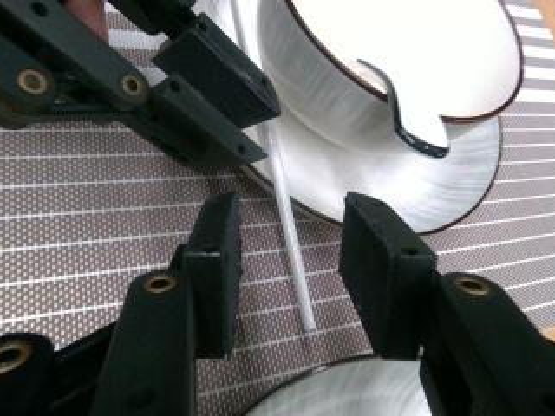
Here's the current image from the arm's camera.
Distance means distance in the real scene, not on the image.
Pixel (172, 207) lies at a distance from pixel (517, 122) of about 10.1 inches.
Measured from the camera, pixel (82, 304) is 5.3 inches away.
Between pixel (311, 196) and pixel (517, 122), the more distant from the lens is pixel (517, 122).
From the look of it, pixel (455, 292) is 2.8 inches from the camera.
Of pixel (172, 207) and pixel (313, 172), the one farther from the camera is pixel (313, 172).
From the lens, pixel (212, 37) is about 4.5 inches away.
